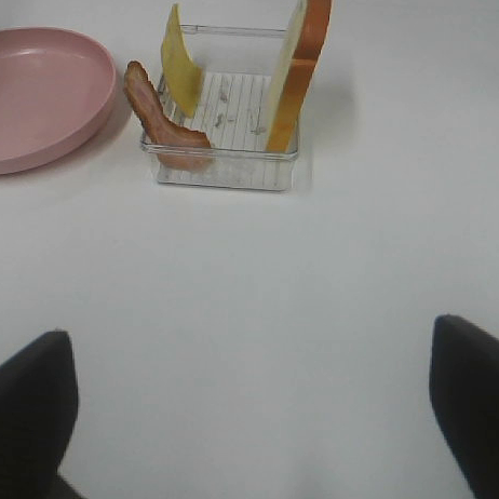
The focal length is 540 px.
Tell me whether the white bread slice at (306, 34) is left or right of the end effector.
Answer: Right.
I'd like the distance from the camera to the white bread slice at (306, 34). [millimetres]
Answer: About 418 mm.
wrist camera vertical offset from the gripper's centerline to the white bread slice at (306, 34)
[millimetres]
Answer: 57 mm up.
